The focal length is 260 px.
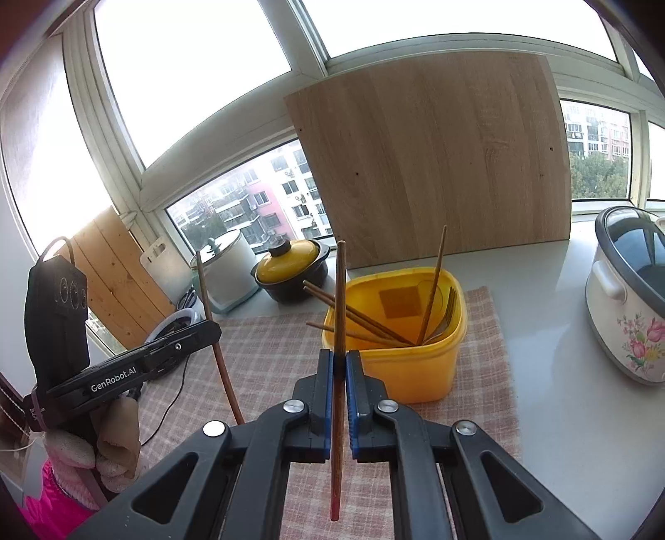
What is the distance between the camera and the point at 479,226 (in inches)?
17.19

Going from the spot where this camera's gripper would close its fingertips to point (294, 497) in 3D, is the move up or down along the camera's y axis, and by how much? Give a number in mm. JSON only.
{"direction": "down", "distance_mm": 221}

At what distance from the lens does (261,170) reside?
0.59 meters

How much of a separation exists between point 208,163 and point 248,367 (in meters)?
0.49

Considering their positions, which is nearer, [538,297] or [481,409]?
[481,409]

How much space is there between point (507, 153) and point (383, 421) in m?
0.49

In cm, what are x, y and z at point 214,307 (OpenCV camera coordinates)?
(-29.1, 4.6, 57.3)

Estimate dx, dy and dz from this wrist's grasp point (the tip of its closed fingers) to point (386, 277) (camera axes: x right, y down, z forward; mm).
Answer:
(58, -49, 159)

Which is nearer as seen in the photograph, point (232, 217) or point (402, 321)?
point (402, 321)

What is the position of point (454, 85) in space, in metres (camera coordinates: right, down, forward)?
(0.202, -0.344, 0.296)

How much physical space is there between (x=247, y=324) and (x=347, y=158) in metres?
0.40

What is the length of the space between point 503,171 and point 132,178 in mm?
998

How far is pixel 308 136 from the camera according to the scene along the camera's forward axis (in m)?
0.42

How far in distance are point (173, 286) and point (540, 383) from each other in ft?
3.19

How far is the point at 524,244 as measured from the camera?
423 millimetres

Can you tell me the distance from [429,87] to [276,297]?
1.672ft

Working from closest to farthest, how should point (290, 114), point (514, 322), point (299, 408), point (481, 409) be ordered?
point (299, 408), point (481, 409), point (514, 322), point (290, 114)

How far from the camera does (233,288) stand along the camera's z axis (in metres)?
0.59

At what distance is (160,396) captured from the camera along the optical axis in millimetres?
448

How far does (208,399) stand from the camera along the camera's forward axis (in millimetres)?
403

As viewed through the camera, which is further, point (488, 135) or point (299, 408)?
point (488, 135)

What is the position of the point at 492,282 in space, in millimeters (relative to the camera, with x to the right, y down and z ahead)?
(278, -11, 391)

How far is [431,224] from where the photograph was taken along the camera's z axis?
18.26 inches

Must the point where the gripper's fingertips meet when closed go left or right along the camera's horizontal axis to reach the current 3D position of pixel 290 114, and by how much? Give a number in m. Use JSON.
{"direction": "left", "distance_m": 0.085}

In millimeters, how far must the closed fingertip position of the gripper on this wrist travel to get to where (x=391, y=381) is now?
142

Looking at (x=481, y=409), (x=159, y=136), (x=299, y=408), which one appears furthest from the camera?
(x=159, y=136)

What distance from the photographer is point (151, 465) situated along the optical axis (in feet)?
1.00
